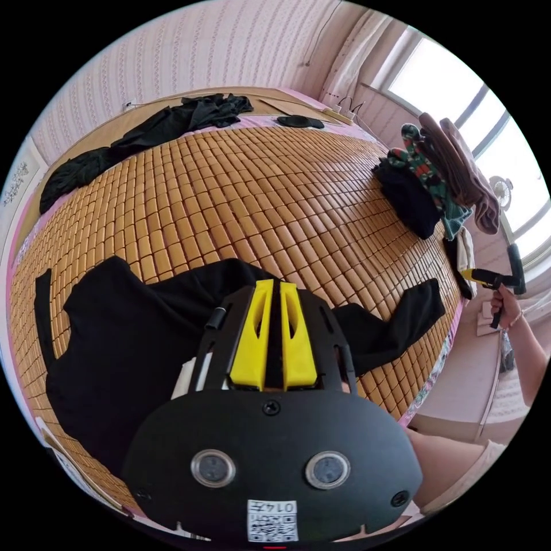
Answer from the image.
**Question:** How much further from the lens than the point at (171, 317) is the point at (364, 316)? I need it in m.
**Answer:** 0.070 m

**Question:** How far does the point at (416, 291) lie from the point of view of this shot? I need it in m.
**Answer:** 0.333 m

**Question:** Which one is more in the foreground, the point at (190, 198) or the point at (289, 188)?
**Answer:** the point at (190, 198)

